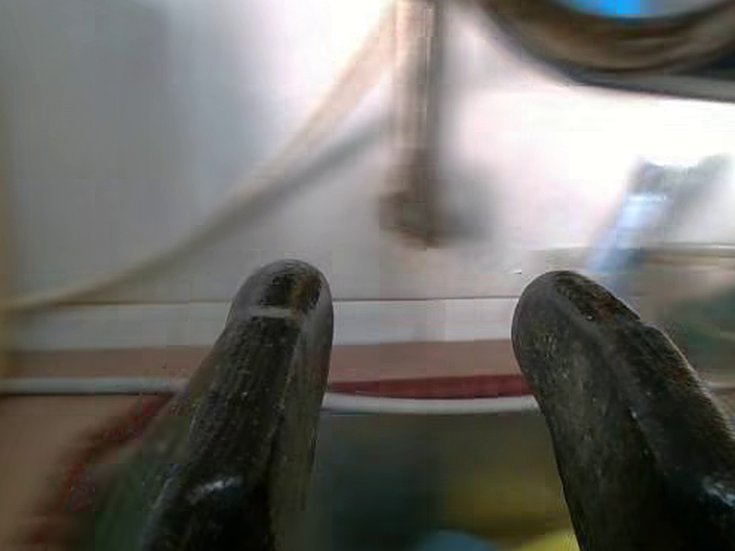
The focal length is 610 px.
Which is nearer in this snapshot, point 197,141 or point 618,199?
point 197,141

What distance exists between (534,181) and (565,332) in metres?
0.40

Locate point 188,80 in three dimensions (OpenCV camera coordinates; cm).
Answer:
(-12.2, -13.4, 40.4)

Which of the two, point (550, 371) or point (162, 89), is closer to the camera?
point (550, 371)

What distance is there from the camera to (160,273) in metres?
0.44

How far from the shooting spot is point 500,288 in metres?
0.49

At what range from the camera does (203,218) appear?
42.8cm

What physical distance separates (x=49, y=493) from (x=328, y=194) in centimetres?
25.1

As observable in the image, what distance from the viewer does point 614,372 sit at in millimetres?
70

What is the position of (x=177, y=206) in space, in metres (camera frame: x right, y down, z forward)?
(-0.135, -0.049, 0.424)

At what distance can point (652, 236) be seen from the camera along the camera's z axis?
497 millimetres

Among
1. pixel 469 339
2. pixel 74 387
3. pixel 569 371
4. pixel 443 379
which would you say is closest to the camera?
pixel 569 371

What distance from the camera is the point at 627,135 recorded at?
18.30 inches

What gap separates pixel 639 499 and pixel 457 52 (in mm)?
405

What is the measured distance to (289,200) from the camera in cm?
43.6

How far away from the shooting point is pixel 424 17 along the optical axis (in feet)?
1.32

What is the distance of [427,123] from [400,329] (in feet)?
0.54

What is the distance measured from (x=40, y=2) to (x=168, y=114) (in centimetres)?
10.2

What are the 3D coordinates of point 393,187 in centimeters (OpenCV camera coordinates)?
(1.9, -6.7, 44.4)

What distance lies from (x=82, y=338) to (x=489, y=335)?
1.028 ft

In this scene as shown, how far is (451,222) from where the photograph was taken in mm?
463

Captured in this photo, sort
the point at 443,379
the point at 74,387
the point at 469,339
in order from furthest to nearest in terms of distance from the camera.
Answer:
the point at 469,339, the point at 443,379, the point at 74,387

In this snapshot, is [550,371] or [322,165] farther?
[322,165]
